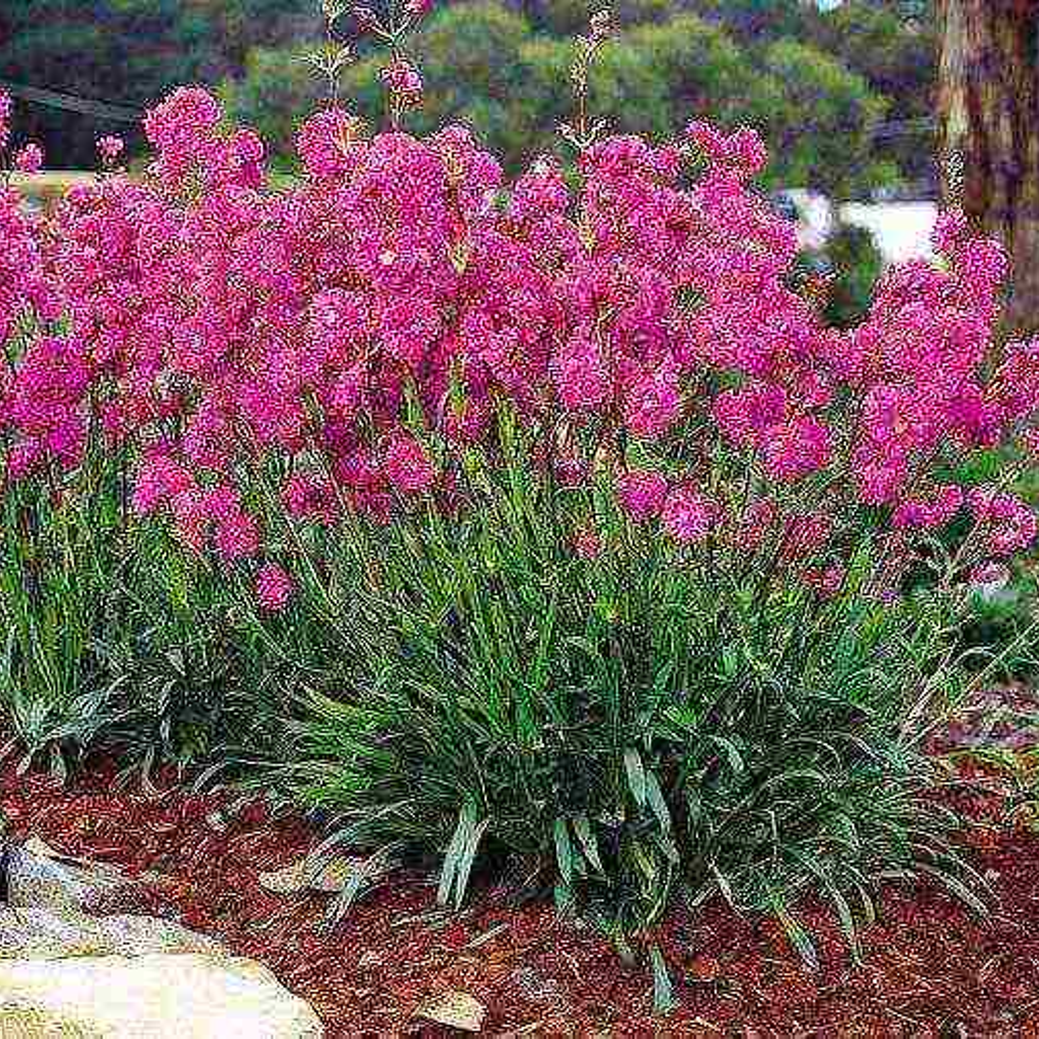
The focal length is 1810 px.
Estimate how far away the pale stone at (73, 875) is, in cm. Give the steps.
Edges: (5, 872), (139, 882)
True size ≈ 26.6 cm
Size in pixels = sqrt((139 - 5)^2 + (882 - 872)^2) = 134 px
Distance from the camera = focal length * true size / size in pixels = 1810 * 26.6 / 134 = 359.3 cm
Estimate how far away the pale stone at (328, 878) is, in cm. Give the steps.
Edges: (258, 877), (384, 875)
True size ≈ 24.5 cm
Size in pixels = sqrt((384 - 258)^2 + (877 - 875)^2) = 126 px
Distance from the camera = focal length * true size / size in pixels = 1810 * 24.5 / 126 = 351.9 cm
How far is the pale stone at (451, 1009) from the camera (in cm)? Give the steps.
Edges: (416, 1009), (484, 1023)
True size ≈ 11.7 cm
Size in pixels = sqrt((484 - 416)^2 + (1023 - 1009)^2) = 69 px
Distance from the camera = focal length * true size / size in pixels = 1810 * 11.7 / 69 = 306.9 cm
